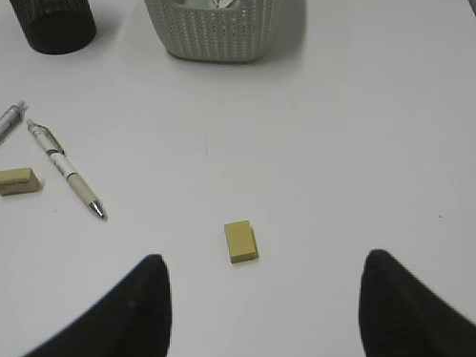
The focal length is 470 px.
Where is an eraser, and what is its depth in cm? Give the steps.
Location: (240, 241)
Edges: (237, 221), (245, 261)
Size in the image = sqrt((245 - 237)^2 + (261 - 221)^2) = 41 px
Actual size ≈ 3.4 cm
Distance = focal length * actual size / size in the image = 470 * 3.4 / 41 = 39.0 cm
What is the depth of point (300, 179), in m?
0.429
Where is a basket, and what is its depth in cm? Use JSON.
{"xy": [218, 32], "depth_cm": 48.8}
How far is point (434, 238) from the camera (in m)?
0.393
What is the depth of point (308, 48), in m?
0.549
